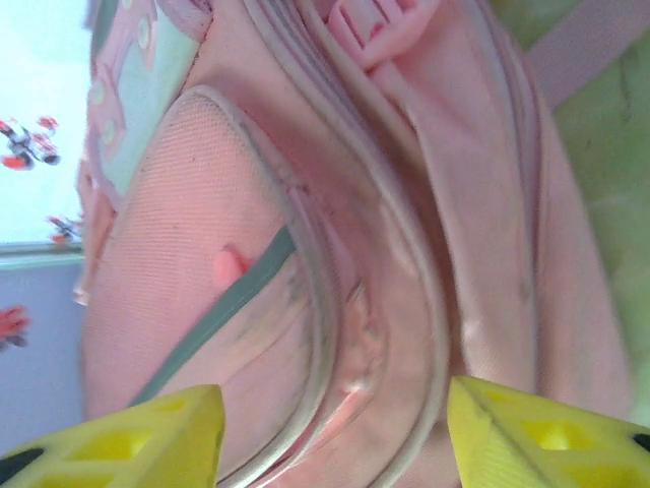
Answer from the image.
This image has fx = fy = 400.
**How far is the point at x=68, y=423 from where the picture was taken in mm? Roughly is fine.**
656

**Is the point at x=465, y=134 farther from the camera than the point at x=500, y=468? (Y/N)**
Y

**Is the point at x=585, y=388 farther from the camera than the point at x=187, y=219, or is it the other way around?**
point at x=187, y=219

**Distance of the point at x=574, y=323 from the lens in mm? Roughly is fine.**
142

